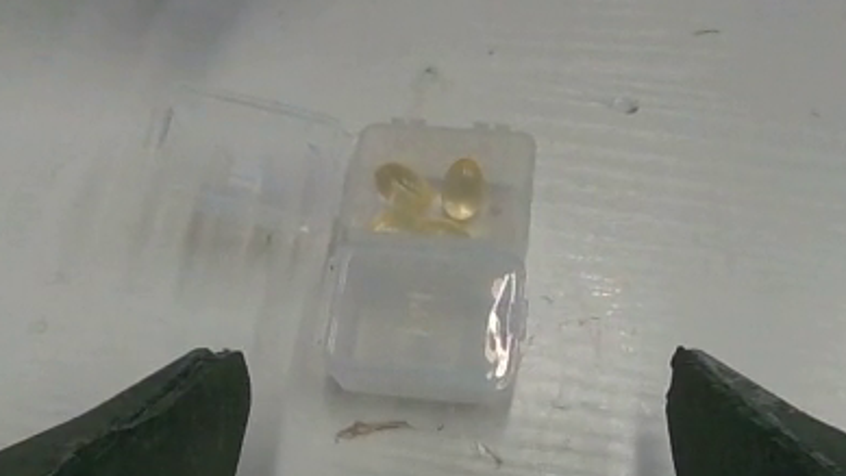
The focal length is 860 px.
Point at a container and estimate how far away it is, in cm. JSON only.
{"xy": [429, 283], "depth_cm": 19.3}
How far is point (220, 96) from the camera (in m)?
0.22
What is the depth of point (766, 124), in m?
0.20
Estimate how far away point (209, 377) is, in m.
0.13
